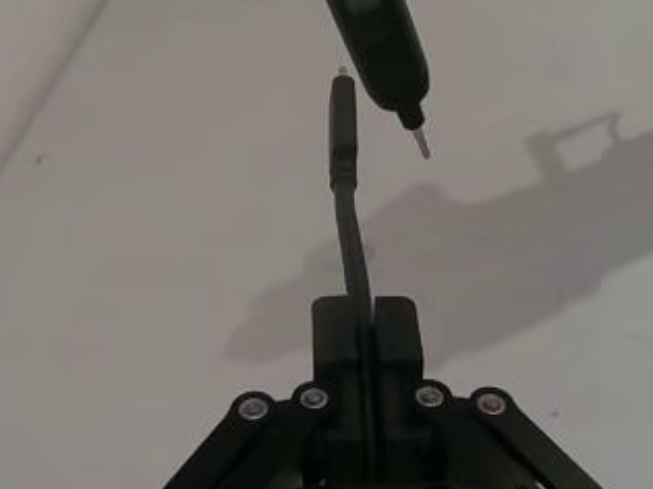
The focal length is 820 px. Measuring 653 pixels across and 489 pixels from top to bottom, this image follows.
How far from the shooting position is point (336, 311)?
0.545ft

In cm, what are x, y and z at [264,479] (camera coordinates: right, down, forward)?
(-1.0, 4.0, 13.9)

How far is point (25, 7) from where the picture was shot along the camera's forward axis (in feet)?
1.943

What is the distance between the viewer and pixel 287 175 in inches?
16.67

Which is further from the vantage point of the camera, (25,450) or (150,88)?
(150,88)

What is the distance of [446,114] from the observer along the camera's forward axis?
42.2 centimetres

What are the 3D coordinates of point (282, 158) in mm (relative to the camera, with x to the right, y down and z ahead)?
(-23, -46, 435)

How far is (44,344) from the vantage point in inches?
15.16

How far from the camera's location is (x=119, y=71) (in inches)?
22.22

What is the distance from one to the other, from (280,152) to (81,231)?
4.54 inches

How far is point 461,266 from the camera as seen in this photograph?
342 mm

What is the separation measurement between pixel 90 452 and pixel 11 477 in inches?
1.39

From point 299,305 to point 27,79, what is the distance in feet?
1.123

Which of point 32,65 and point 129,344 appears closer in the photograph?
point 129,344

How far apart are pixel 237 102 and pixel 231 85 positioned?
0.86 inches

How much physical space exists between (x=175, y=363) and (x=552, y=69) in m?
0.245

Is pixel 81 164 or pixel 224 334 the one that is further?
pixel 81 164

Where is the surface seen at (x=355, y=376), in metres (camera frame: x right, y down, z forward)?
(0.006, 0.025, 0.155)

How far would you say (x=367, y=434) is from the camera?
0.483 feet

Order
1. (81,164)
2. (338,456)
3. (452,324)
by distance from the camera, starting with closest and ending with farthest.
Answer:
(338,456)
(452,324)
(81,164)

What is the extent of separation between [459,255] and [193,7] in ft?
1.170

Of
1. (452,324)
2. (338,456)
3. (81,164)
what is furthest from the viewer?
(81,164)

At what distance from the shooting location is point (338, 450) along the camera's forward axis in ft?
0.476
